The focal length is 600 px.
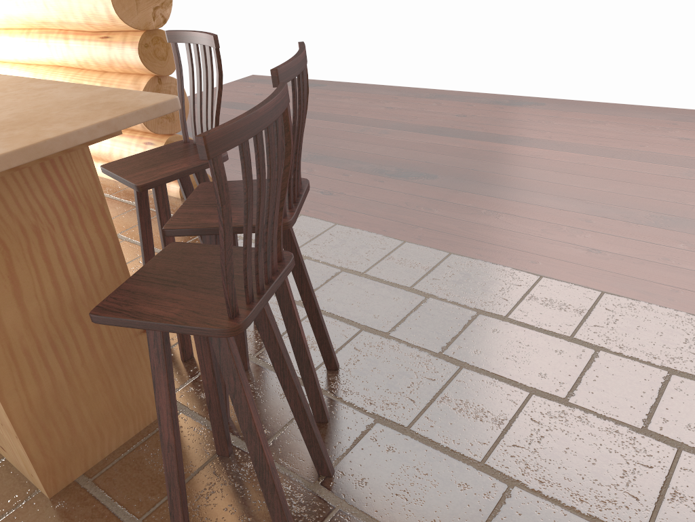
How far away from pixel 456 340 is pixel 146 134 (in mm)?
2896

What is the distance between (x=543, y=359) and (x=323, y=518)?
1.12 metres

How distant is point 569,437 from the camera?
2.11 meters

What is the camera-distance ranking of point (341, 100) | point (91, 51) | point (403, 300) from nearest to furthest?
point (403, 300) < point (91, 51) < point (341, 100)

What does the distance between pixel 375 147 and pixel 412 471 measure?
11.1 ft

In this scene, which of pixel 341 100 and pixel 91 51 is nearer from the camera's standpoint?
pixel 91 51

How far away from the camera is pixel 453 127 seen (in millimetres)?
5243

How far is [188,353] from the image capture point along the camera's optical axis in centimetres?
271

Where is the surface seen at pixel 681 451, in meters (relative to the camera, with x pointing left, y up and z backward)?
(-1.11, -0.63, -2.01)

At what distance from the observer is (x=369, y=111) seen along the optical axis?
5942 mm

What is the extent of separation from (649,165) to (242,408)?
3.57 metres

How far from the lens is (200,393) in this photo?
2.51m

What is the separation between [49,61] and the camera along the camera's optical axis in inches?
184

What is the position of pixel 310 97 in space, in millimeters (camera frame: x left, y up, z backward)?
(410, 1811, -6677)

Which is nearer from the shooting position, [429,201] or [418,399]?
[418,399]

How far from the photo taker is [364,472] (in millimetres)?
2064

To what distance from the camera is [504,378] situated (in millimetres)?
2400

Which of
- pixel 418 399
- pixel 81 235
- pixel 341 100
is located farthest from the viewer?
pixel 341 100

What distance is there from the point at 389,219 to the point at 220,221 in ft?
8.50

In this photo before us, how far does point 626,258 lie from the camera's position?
3091 millimetres

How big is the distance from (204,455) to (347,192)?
2.39 m

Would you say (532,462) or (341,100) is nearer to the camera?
(532,462)

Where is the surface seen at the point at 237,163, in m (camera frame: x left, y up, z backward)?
(0.91, 0.81, -5.00)
